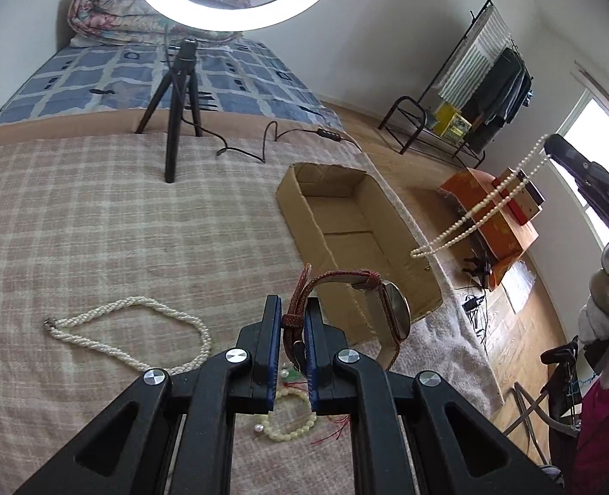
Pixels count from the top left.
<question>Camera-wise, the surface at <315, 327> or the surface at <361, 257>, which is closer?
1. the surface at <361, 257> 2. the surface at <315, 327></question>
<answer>2</answer>
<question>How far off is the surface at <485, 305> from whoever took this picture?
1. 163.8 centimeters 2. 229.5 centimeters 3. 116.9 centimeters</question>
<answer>3</answer>
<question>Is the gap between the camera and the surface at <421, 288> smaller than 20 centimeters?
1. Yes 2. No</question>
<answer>2</answer>
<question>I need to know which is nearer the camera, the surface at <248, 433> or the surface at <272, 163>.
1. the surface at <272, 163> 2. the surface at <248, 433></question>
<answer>2</answer>
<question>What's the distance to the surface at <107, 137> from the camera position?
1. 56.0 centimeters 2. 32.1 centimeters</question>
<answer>2</answer>
